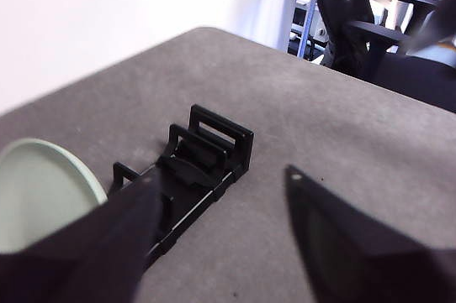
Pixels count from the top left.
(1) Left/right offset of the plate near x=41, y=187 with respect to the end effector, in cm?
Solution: Left by 19 centimetres
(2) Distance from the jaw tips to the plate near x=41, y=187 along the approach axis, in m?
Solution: 0.24 metres
